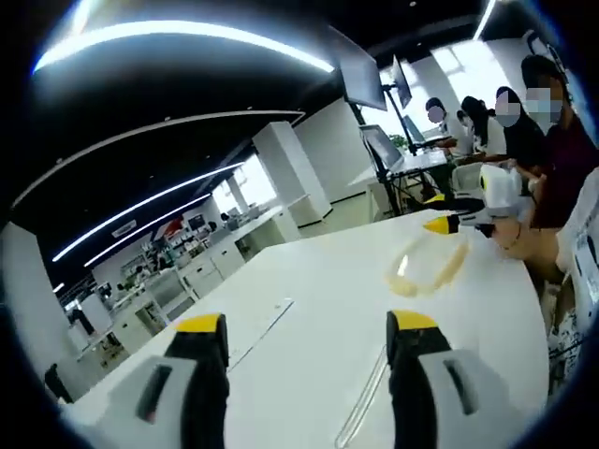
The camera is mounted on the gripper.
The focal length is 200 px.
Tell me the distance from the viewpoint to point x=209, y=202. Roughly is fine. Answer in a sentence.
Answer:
Along the camera's viewing axis, point x=209, y=202 is 17 feet out.
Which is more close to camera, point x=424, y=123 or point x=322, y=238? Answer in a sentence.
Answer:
Of point x=424, y=123 and point x=322, y=238, the lower depth value goes to point x=322, y=238.
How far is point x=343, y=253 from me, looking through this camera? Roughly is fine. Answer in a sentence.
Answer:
The range from the camera to point x=343, y=253 is 2 feet.
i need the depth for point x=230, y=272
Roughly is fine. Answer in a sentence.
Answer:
Relative to the camera, point x=230, y=272 sits at a depth of 8 feet.
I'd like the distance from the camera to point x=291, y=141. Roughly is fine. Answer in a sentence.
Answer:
From the look of it, point x=291, y=141 is 15 feet from the camera.
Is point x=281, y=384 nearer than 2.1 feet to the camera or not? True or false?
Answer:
True.
